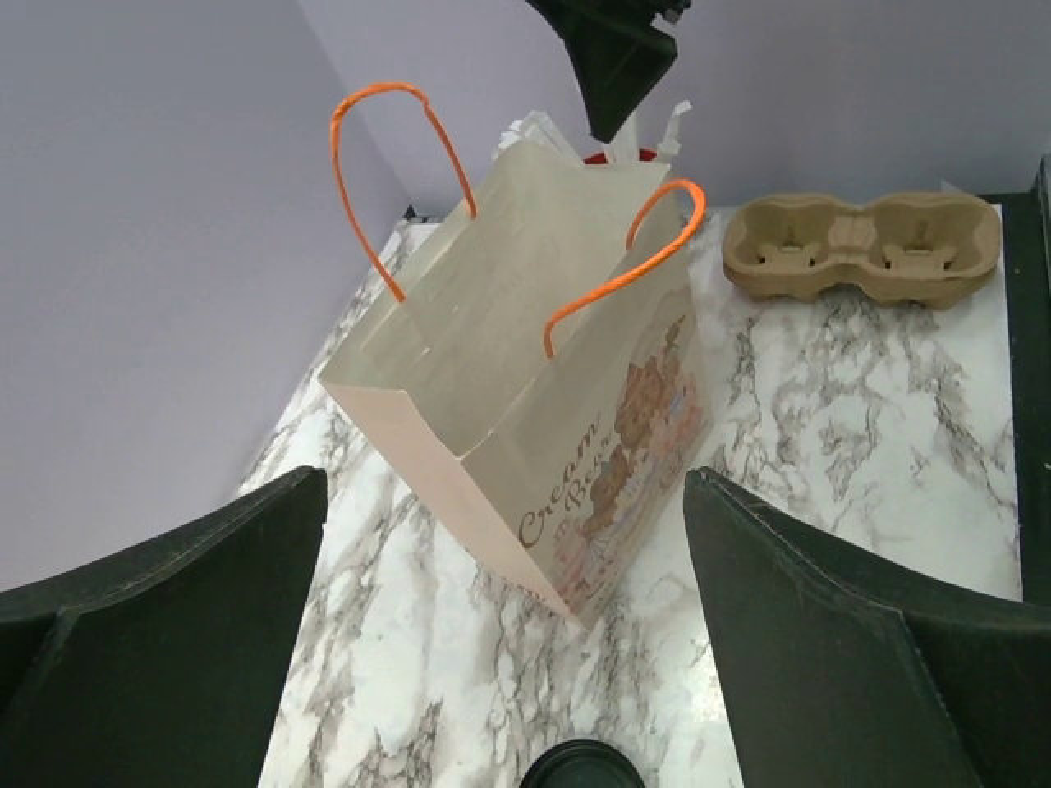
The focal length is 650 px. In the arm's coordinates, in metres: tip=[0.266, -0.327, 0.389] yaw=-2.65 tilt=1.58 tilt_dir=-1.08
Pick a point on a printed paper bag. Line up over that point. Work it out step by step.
Printed paper bag: at (537, 417)
Spot straight below the gripper: (704, 777)
Offset right in the image ~ -0.031 m
Offset up in the image ~ 0.119 m
Image right, in the arm's axes = (cos(yaw), sin(yaw)) = (cos(-2.65), sin(-2.65)) = (-0.882, -0.472)
Image up, in the arm's axes = (-sin(yaw), cos(yaw)) = (0.472, -0.882)
Move = offset right * image right + offset up * image up = -0.031 * (-0.882, -0.472) + 0.119 * (0.472, -0.882) = (0.084, -0.090) m
Target = tip + move = (0.266, -0.327) + (0.084, -0.090) = (0.350, -0.417) m
Length of the move = sqrt(0.084**2 + (-0.090)**2) = 0.123 m
Already lined up (within 0.02 m)? 0.123 >= 0.02, so no
